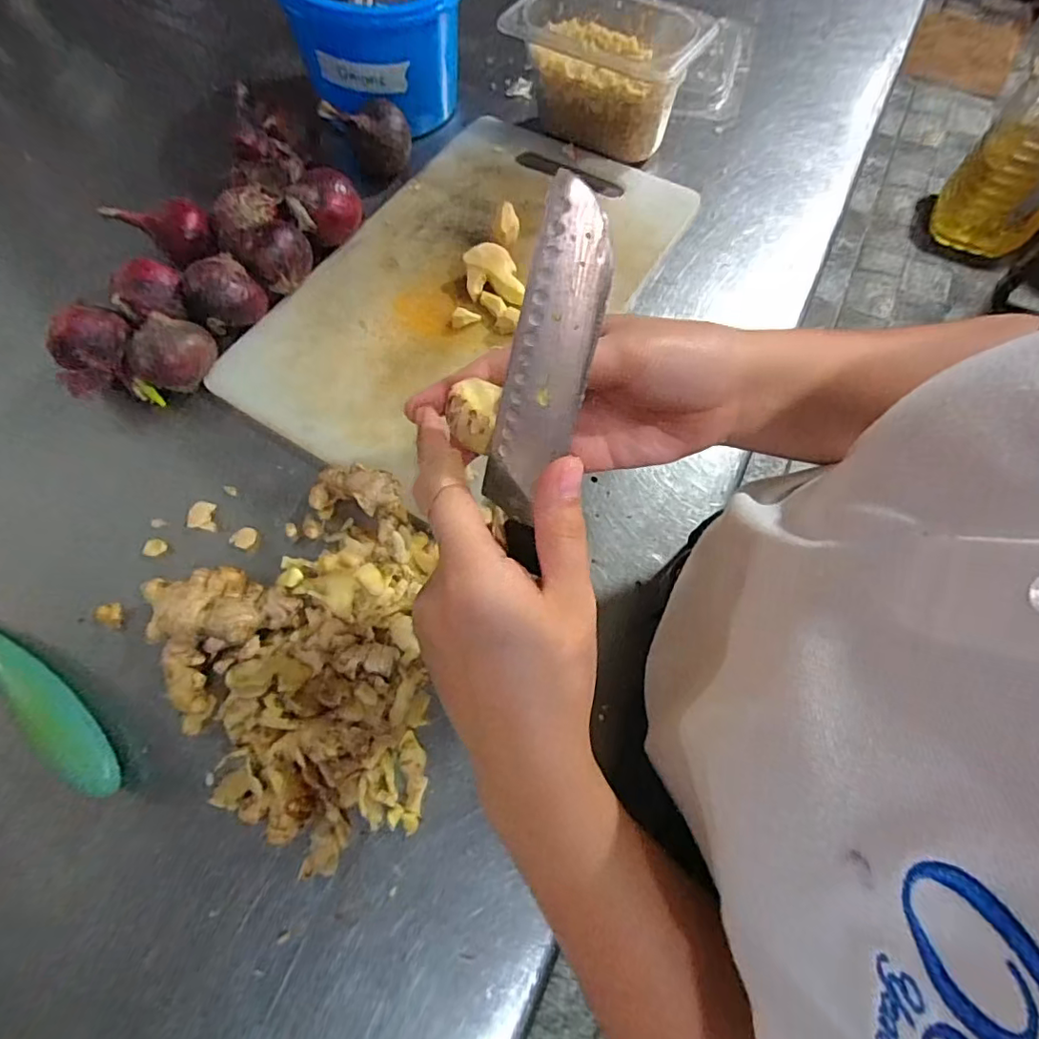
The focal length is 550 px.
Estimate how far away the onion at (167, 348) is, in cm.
41.2
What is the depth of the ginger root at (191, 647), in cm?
34.3
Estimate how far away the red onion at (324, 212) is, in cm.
46.9
